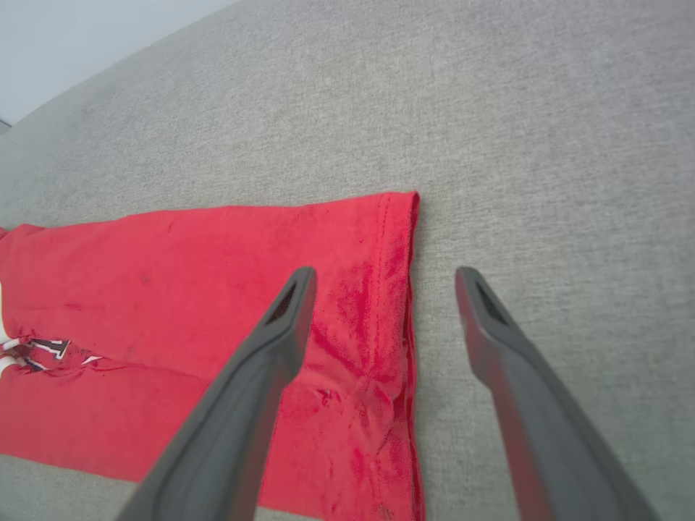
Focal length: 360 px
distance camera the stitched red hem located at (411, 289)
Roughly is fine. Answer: Roughly 164 mm.
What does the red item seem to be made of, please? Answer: Soft fabric
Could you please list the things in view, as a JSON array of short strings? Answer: ["red cloth with a black and white design", "grey textured surface", "two grey gripper fingers"]
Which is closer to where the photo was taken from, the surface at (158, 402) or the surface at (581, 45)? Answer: The surface at (581, 45).
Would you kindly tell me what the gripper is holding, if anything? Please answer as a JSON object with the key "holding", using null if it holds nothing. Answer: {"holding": null}
